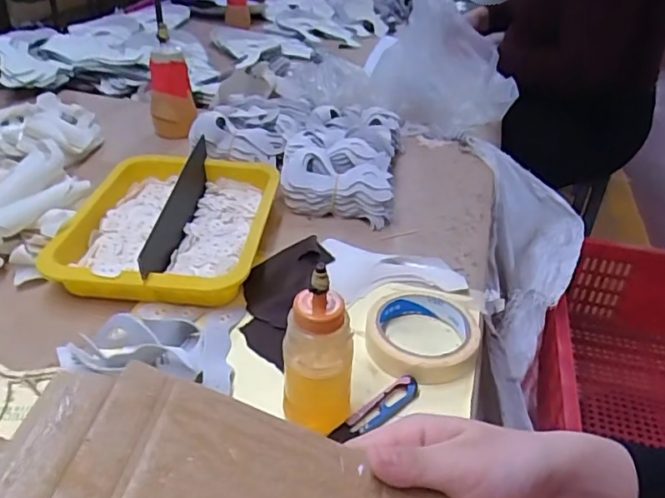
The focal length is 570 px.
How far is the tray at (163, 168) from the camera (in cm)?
63.9
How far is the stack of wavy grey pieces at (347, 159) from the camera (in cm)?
78.7
